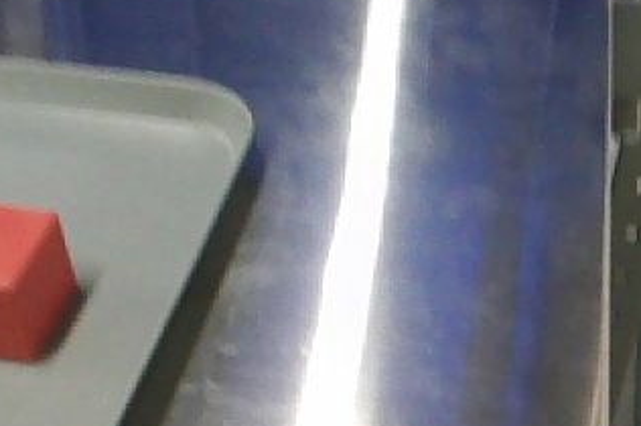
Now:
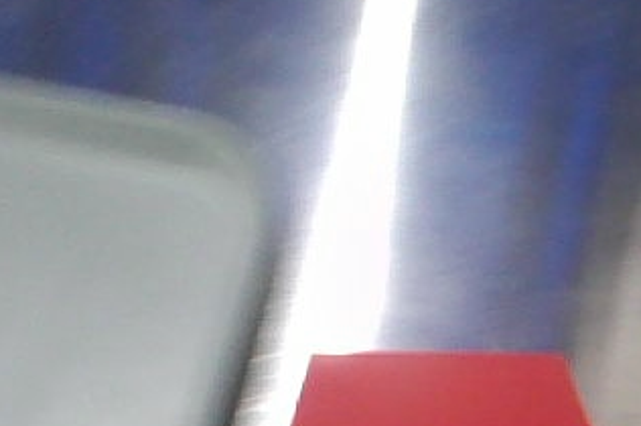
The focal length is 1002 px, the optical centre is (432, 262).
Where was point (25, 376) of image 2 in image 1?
[41, 208]
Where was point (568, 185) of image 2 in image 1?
[431, 108]
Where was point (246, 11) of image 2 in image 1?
[206, 35]
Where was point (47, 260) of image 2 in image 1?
[61, 151]
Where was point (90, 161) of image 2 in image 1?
[94, 101]
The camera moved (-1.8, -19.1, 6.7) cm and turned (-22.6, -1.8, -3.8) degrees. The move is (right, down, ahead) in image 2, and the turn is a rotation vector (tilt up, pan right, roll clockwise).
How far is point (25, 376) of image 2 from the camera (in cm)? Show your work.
Match in image 1: (41, 208)
Lens distortion: small
Without the rotation = (41, 208) rotated by (22.6, 1.8, 3.8) degrees = (54, -245)
Disparity in y = -245 - 376 = -621 px
Pixels from centre = -245 - 262 = -507 px
Depth = (focal length * move down - pixels from centre * move ahead) / disparity = (1002 * (-19.1) - (-507) * 6.7) / (-621) = (-19138.2 - (-3396.9)) / (-621) = -15741.3 / (-621) = 25.3 cm
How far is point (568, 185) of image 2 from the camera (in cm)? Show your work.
Match in image 1: (431, 108)
Lens distortion: small
Without the rotation = (431, 108) rotated by (22.6, 1.8, 3.8) degrees = (492, -347)
Disparity in y = -347 - 185 = -532 px
Pixels from centre = -347 - 262 = -609 px
Depth = (focal length * move down - pixels from centre * move ahead) / disparity = (1002 * (-19.1) - (-609) * 6.7) / (-532) = (-19138.2 - (-4080.3)) / (-532) = -15057.9 / (-532) = 28.3 cm
